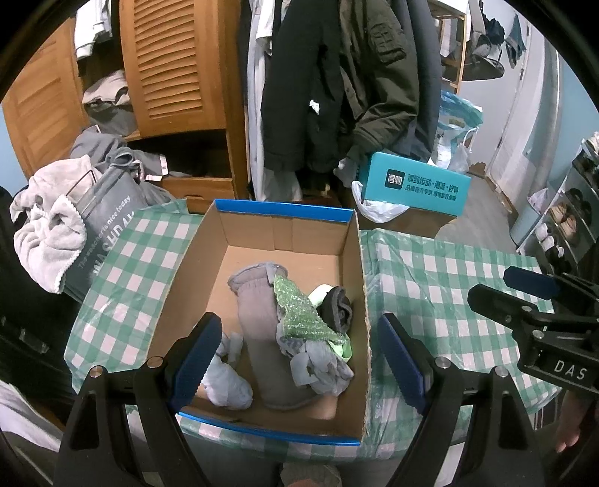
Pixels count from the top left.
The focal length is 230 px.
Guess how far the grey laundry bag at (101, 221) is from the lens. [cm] Maybe 39.6 cm.
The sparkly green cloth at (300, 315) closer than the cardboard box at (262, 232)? yes
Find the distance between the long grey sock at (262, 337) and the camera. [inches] The camera is 11.2 in from the long grey sock at (262, 337).
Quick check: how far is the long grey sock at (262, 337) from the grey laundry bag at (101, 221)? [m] 0.476 m or so.
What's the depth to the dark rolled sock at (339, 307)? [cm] I'd estimate 27.7 cm.
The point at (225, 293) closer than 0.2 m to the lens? no
